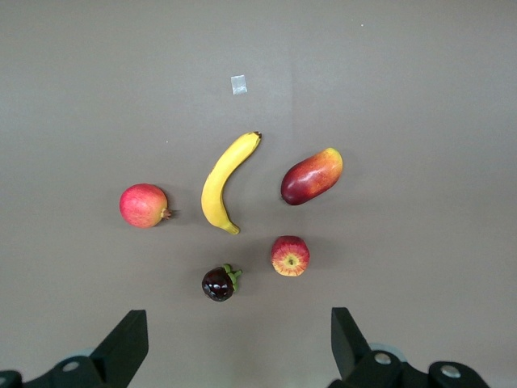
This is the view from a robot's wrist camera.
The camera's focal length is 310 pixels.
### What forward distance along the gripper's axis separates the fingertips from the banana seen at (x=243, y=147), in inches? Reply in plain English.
I'd say 14.8 inches.

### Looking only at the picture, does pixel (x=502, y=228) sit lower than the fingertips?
No.

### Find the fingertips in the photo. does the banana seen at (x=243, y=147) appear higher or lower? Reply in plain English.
The banana seen at (x=243, y=147) is higher in the photo.

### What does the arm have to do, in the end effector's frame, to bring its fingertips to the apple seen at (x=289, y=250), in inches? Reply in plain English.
Move the gripper 2.3 inches to the right, 2.5 inches down and 14.7 inches forward.

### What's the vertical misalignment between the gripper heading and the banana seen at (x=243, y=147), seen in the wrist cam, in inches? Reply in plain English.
The banana seen at (x=243, y=147) is 4.5 inches up.

